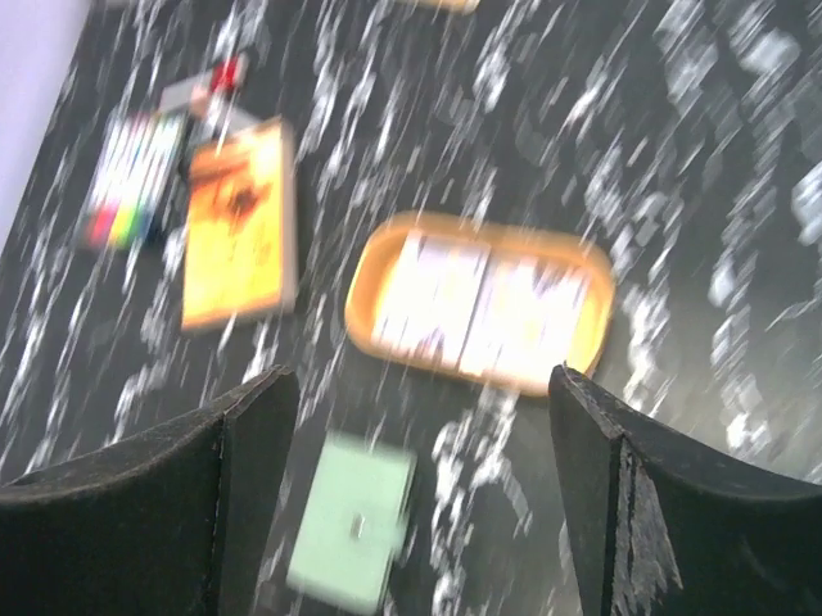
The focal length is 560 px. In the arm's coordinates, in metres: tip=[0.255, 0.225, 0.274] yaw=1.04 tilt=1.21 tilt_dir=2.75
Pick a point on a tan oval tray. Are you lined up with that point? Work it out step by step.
Tan oval tray: pixel (559, 249)
Spot straight below the gripper: (564, 449)
Gap right in the image ≈ 0.011 m
Gap up in the image ≈ 0.137 m
Image right, in the arm's axes = (cos(yaw), sin(yaw)) = (cos(1.04), sin(1.04)) = (0.506, 0.862)
Image up, in the arm's axes = (-sin(yaw), cos(yaw)) = (-0.862, 0.506)
Move = gap right * image right + gap up * image up = 0.011 * (0.506, 0.862) + 0.137 * (-0.862, 0.506) = (-0.113, 0.079) m
New position = tip + move = (0.255, 0.225) + (-0.113, 0.079) = (0.142, 0.304) m
Distance to move = sqrt((-0.113)^2 + 0.079^2) = 0.138 m
Lined up (within 0.02 m)? 0.138 >= 0.02, so no
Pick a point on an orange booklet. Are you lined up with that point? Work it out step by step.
Orange booklet: pixel (242, 240)
Spot straight below the gripper: (564, 449)
Gap right in the image ≈ -0.271 m
Gap up in the image ≈ 0.192 m
Image right, in the arm's axes = (cos(yaw), sin(yaw)) = (cos(1.04), sin(1.04)) = (0.506, 0.862)
Image up, in the arm's axes = (-sin(yaw), cos(yaw)) = (-0.862, 0.506)
Move = gap right * image right + gap up * image up = -0.271 * (0.506, 0.862) + 0.192 * (-0.862, 0.506) = (-0.303, -0.136) m
New position = tip + move = (0.255, 0.225) + (-0.303, -0.136) = (-0.048, 0.089) m
Distance to move = sqrt((-0.303)^2 + (-0.136)^2) = 0.332 m
Lined up (within 0.02 m)? 0.332 >= 0.02, so no
